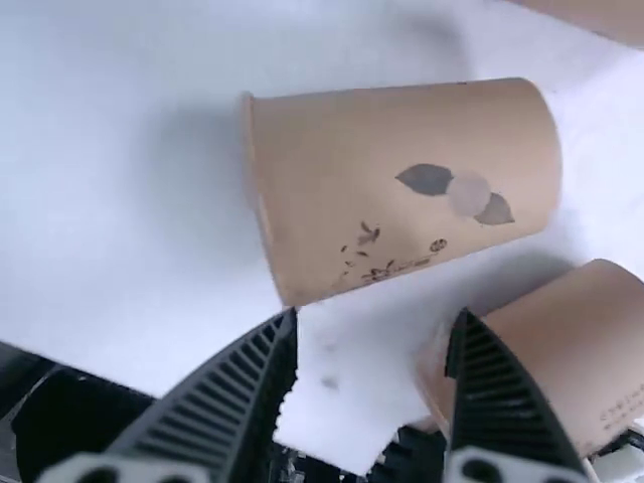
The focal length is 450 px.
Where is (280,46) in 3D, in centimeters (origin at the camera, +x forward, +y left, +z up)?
(16.5, 1.5, 7.1)

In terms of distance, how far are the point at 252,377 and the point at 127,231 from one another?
120mm

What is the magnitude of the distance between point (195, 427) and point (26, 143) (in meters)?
0.152

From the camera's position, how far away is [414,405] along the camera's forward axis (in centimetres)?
22.5

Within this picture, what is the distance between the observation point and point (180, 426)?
8.8 cm

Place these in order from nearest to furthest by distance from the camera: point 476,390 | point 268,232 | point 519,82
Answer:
point 476,390
point 268,232
point 519,82

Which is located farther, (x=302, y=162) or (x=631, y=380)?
(x=631, y=380)

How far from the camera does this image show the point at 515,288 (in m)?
0.200

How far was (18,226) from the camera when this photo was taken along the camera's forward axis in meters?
0.195

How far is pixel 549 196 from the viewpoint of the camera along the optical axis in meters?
0.137

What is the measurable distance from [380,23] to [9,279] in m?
0.192

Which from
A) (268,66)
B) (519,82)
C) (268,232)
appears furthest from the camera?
(268,66)

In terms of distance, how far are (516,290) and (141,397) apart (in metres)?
0.187

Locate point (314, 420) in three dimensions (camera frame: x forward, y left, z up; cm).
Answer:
(23.1, 0.4, -9.1)

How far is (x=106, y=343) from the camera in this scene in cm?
21.7

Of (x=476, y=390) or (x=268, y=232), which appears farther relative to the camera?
(x=268, y=232)

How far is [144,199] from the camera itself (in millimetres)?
189

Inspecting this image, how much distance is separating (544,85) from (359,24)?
0.234 ft

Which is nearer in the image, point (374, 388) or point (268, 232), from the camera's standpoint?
point (268, 232)

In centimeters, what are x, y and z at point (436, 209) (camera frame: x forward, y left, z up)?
(12.8, -3.2, 0.9)

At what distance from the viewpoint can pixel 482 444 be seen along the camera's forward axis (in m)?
0.082

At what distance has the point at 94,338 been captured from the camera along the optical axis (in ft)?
0.710

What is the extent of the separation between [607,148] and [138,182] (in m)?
0.186
